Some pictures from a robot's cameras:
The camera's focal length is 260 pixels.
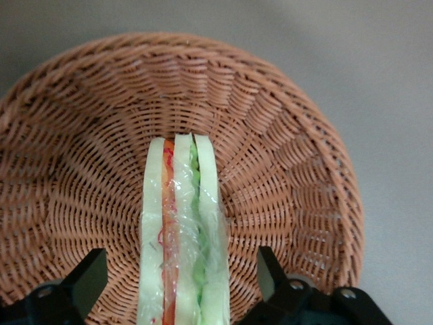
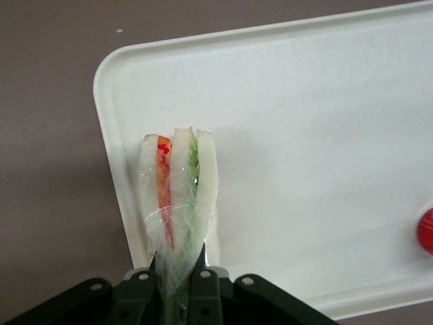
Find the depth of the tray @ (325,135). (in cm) The tray @ (325,135) appears at a camera distance of 23.6 centimeters.
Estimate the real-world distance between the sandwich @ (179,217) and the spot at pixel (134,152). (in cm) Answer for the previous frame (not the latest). The distance of the sandwich @ (179,217) from the spot at pixel (134,152) is about 9.3 centimeters.
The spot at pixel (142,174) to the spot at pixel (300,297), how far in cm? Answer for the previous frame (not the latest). The straight-line distance between the spot at pixel (142,174) and the spot at pixel (300,297) is 16.3 centimeters.
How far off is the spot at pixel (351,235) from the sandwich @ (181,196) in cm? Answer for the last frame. The spot at pixel (351,235) lies at a distance from the sandwich @ (181,196) of about 19.6 centimeters.
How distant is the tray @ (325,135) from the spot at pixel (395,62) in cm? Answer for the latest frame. distance from the spot at pixel (395,62) to the tray @ (325,135) is roughly 8.9 centimeters
